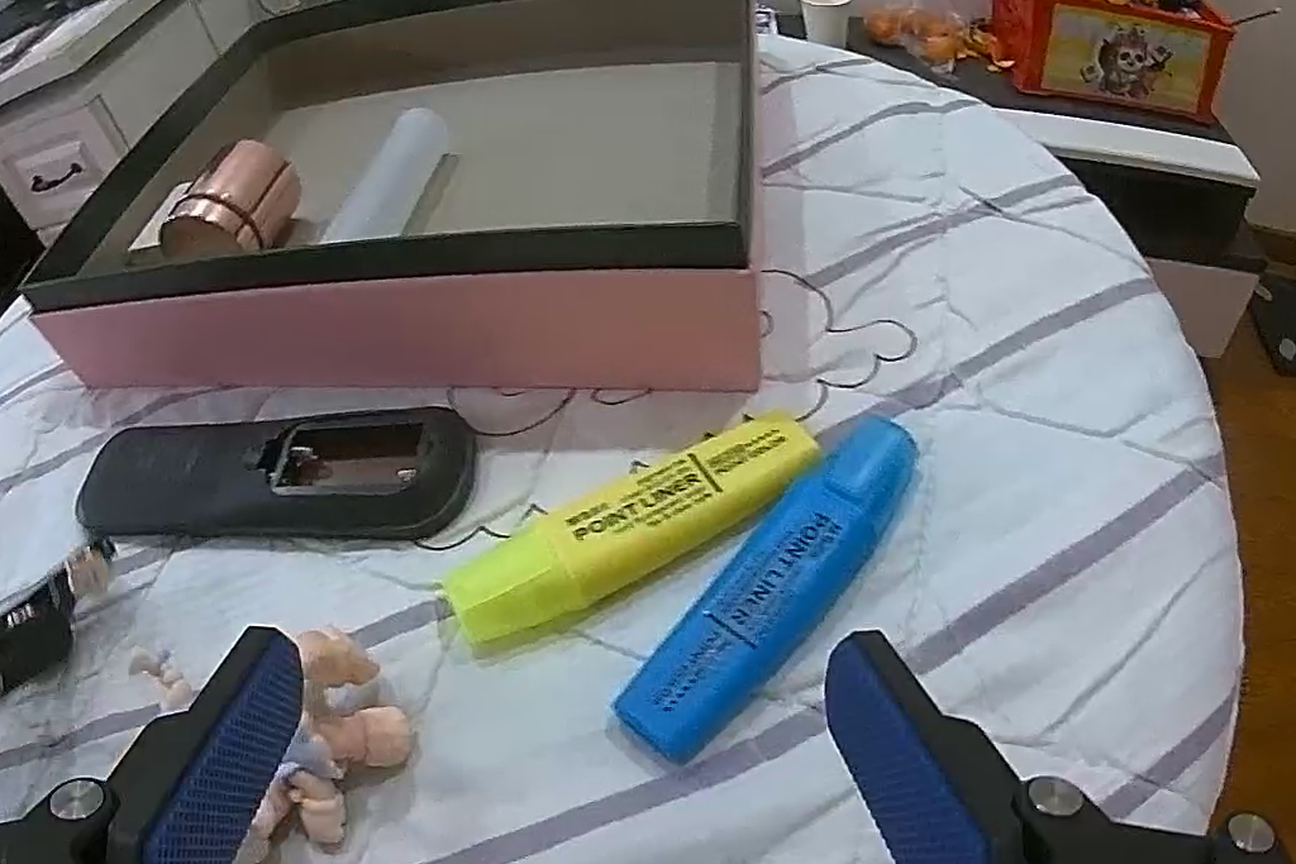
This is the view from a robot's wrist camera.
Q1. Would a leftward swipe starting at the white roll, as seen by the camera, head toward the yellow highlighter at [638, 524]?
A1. no

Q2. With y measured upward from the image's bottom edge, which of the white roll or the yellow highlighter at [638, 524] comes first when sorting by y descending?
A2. the white roll

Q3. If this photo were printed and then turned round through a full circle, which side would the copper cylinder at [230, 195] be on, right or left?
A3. left

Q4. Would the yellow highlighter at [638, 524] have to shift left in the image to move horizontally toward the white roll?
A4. yes

